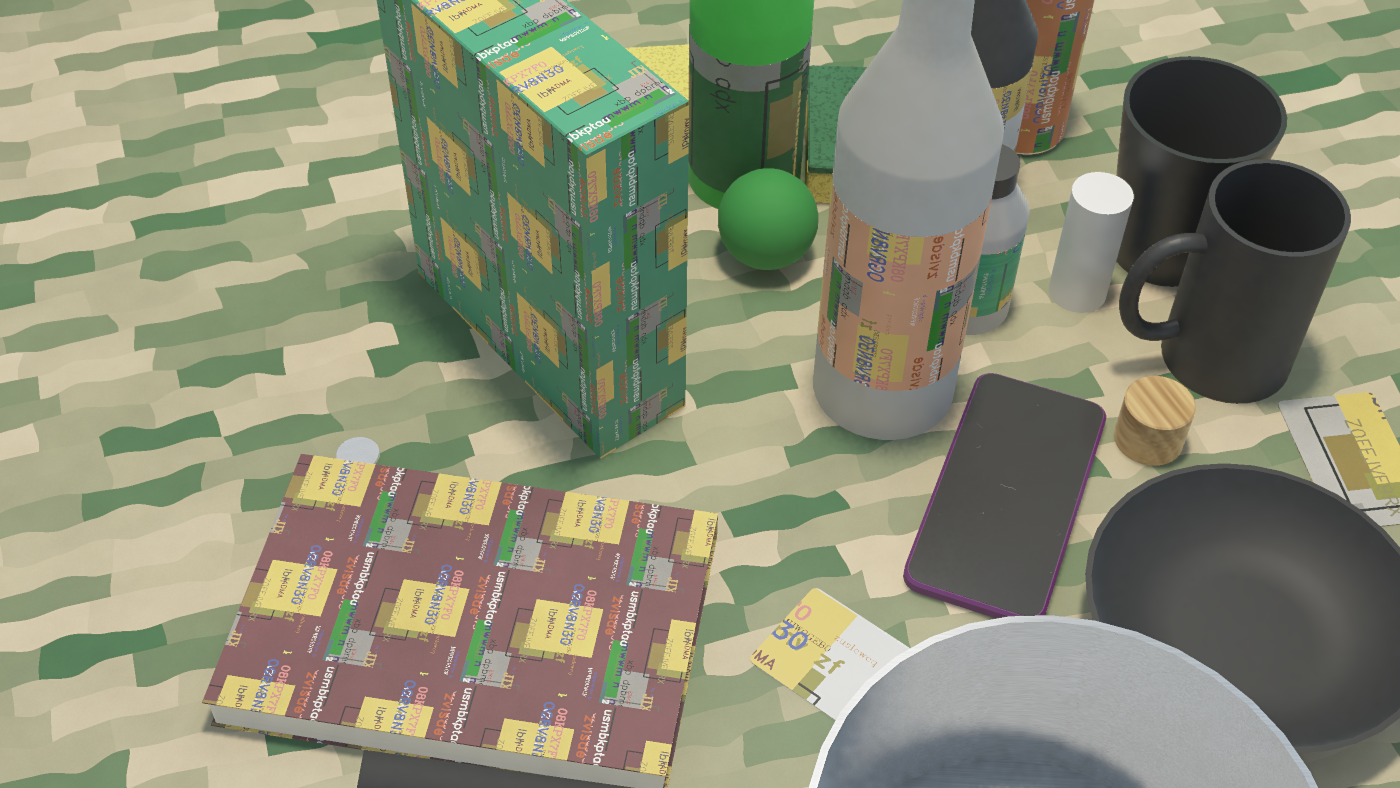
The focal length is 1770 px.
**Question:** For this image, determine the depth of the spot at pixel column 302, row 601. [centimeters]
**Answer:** Approximately 83.4 cm.

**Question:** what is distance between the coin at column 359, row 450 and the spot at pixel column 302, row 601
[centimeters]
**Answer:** Estimated: 10.8 cm.

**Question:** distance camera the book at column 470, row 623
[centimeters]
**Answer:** 82.7 cm from the camera.

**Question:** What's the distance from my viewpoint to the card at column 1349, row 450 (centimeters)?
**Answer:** About 92.8 cm from the camera.

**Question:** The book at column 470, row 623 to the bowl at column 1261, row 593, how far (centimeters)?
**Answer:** It's about 38.4 cm.

